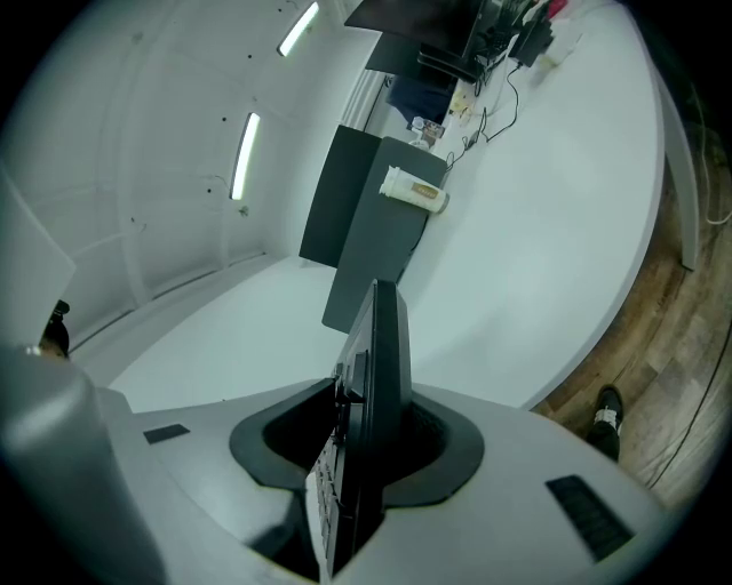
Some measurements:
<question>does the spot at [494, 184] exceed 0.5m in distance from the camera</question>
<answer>nope</answer>
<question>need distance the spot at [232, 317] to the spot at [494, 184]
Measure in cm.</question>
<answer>225.6cm</answer>
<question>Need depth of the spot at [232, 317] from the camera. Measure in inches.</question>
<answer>65.3in</answer>
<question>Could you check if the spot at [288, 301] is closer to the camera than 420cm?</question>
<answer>yep</answer>
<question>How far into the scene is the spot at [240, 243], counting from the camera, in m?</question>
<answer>2.922m</answer>
